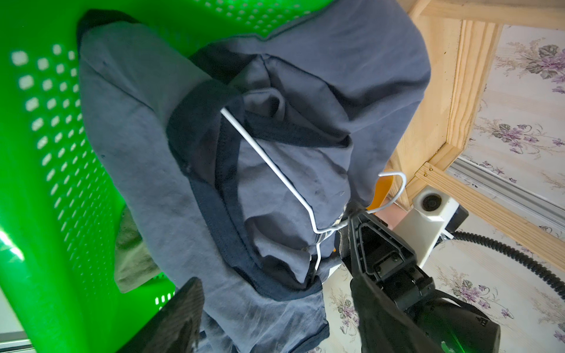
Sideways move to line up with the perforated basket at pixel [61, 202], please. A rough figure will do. 11 centimeters left
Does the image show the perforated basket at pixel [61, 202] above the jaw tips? yes
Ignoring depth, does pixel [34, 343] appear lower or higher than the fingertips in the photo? lower
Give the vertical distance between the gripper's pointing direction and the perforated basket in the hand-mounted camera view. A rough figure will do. 3 centimeters up
